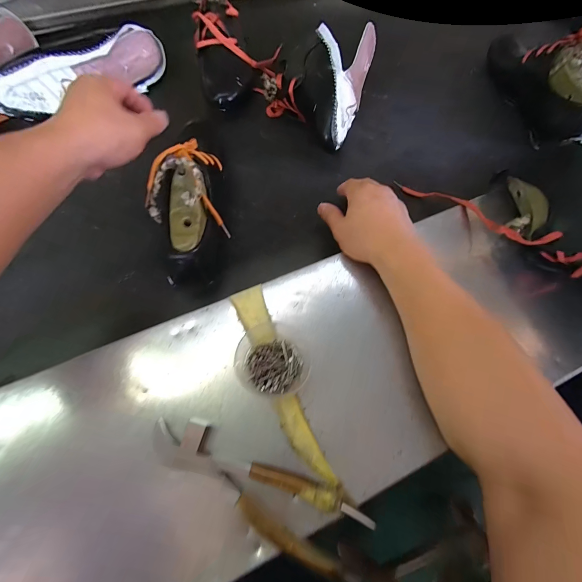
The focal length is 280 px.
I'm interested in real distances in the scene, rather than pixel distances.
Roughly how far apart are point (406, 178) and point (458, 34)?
1.266 feet

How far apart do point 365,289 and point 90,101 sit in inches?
12.77

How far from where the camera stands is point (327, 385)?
28.5cm

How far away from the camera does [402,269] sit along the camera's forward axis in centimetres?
28.7

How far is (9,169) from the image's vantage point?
20.9cm

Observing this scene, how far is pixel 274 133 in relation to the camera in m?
0.471

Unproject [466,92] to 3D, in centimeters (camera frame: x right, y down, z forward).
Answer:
(34.6, -39.3, 56.1)

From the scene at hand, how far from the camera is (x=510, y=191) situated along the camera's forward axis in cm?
37.2

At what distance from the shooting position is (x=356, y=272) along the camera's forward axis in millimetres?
331

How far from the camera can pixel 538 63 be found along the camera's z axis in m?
0.455

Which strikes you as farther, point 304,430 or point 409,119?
point 409,119

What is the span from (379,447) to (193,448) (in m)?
0.165

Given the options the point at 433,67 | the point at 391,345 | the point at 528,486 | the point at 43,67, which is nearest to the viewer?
the point at 528,486

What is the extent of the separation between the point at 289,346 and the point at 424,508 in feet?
2.312

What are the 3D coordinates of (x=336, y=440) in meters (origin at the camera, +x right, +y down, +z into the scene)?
(0.042, 0.138, 0.262)

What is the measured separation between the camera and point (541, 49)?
17.65 inches

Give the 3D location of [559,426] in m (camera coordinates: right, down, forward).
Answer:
(0.192, 0.097, 0.202)

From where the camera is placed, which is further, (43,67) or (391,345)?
(43,67)

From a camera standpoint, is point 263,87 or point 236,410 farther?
point 263,87

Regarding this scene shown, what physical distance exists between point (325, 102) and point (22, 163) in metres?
0.356

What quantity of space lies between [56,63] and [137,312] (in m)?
0.379

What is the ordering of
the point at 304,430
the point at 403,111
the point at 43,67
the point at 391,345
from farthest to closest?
the point at 403,111
the point at 43,67
the point at 391,345
the point at 304,430

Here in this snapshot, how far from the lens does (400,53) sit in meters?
0.597
